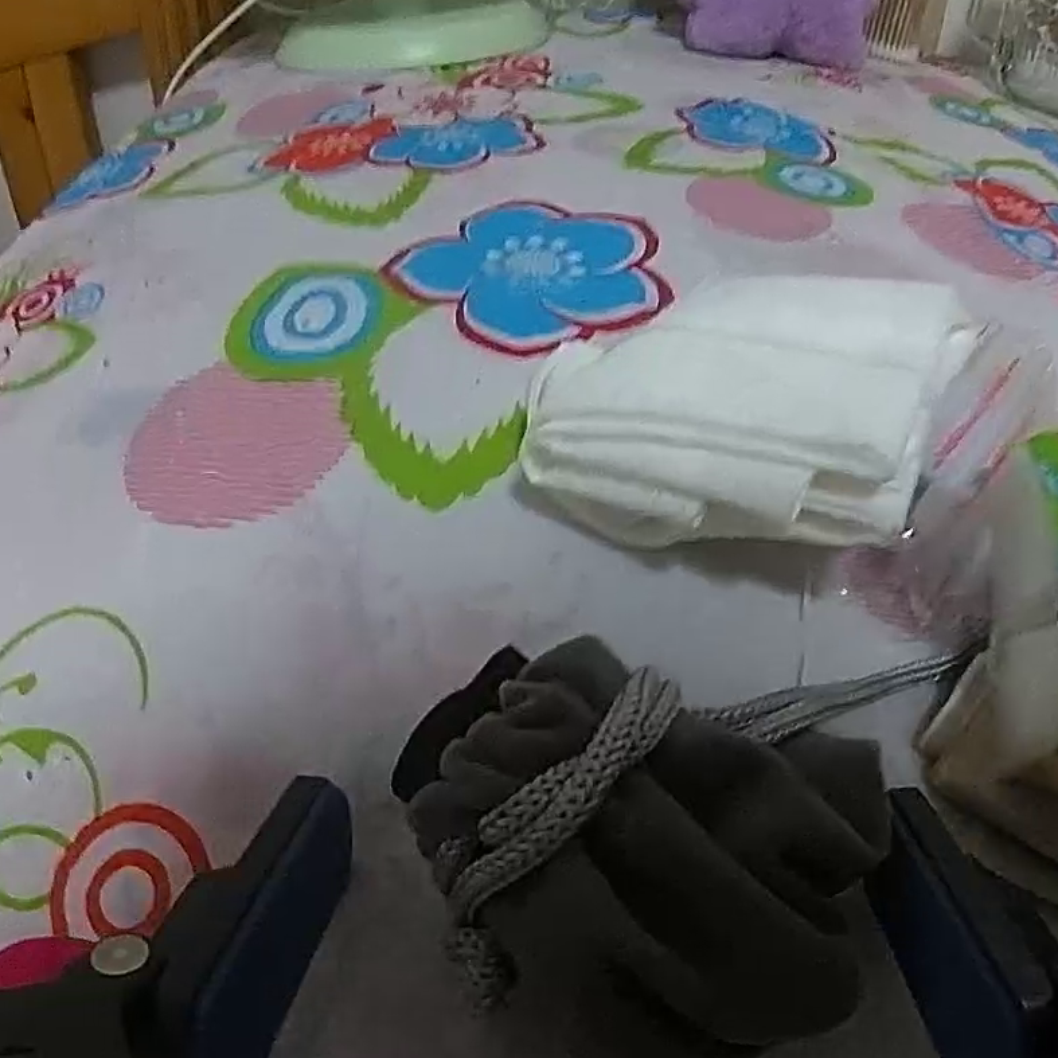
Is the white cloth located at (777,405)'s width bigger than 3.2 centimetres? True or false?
true

